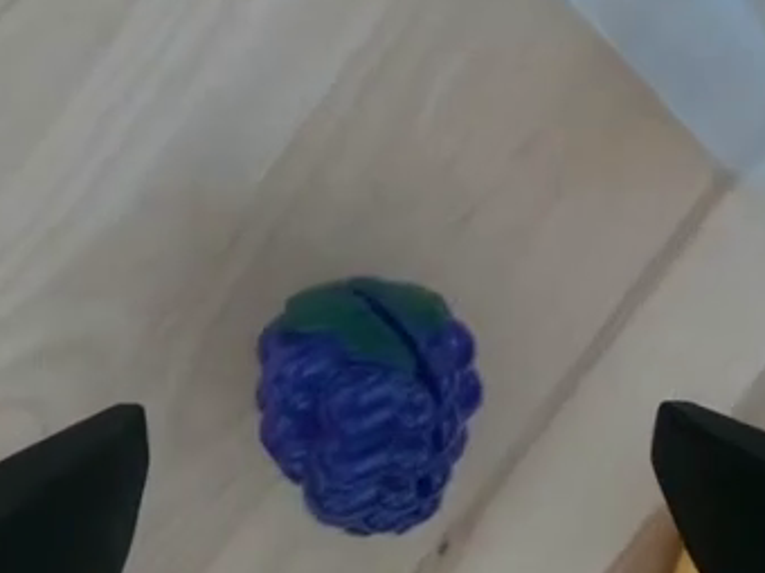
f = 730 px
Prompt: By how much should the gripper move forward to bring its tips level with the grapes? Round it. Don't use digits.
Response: three centimetres

